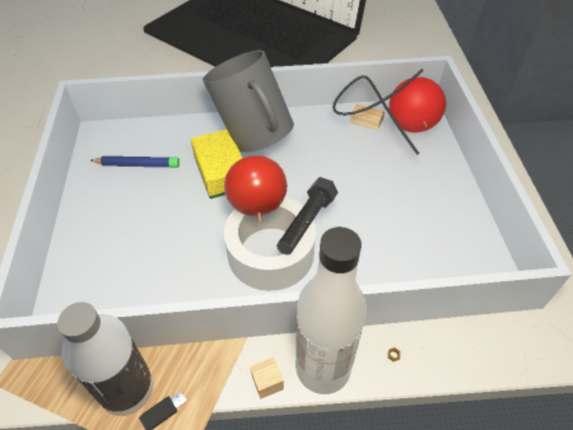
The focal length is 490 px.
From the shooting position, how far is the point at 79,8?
3.295 ft

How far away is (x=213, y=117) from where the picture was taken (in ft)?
2.574

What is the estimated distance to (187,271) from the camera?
60.7cm

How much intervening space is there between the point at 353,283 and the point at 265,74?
1.171ft

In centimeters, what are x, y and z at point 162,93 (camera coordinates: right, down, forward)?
(-19.2, -18.8, 75.3)

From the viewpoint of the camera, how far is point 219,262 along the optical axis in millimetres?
615

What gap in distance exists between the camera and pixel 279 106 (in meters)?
0.662

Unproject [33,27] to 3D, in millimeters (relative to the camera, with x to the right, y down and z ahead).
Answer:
(-500, -372, 960)

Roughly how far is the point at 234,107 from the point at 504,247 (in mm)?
390

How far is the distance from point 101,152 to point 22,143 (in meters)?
0.131

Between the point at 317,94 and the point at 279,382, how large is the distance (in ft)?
1.525

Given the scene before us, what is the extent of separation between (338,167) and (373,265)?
0.171 metres

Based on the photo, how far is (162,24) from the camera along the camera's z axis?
94.1 centimetres

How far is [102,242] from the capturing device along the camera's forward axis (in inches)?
24.97

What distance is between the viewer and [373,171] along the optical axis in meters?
0.711

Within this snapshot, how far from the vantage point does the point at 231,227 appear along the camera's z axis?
58.9 cm

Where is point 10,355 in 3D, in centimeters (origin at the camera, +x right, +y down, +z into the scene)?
(-29.6, 15.1, 53.2)
